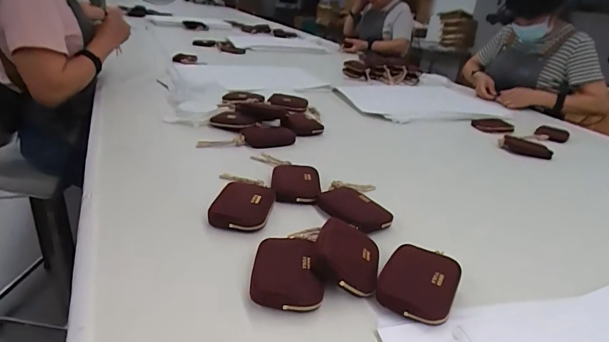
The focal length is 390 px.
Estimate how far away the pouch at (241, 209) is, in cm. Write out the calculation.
Opposite edges: (209, 206), (272, 206)
True size ≈ 9.4 cm
Apparent size = 272 - 209 = 63 px
Depth = focal length · true size / apparent size = 390 · 9.4 / 63 = 58.2 cm
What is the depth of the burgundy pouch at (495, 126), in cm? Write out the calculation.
Opposite edges: (471, 125), (514, 125)
True size ≈ 12.2 cm
Apparent size = 514 - 471 = 43 px
Depth = focal length · true size / apparent size = 390 · 12.2 / 43 = 110.7 cm
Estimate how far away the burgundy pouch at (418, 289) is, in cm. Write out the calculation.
Opposite edges: (379, 273), (454, 297)
True size ≈ 9.3 cm
Apparent size = √((454 - 379)² + (297 - 273)²) = 79 px
Depth = focal length · true size / apparent size = 390 · 9.3 / 79 = 45.9 cm
